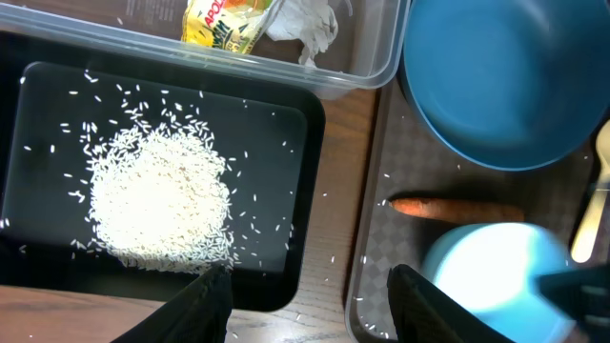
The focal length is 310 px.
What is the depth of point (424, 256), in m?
0.31
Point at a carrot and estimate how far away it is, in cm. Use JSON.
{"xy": [454, 211], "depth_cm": 29.1}
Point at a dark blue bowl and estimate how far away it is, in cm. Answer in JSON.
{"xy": [507, 57], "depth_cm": 31.2}
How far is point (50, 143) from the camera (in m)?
0.27
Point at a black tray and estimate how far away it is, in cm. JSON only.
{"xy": [48, 223], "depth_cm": 26.6}
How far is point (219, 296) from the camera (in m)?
0.09
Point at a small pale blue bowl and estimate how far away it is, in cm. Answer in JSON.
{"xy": [488, 258], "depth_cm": 27.4}
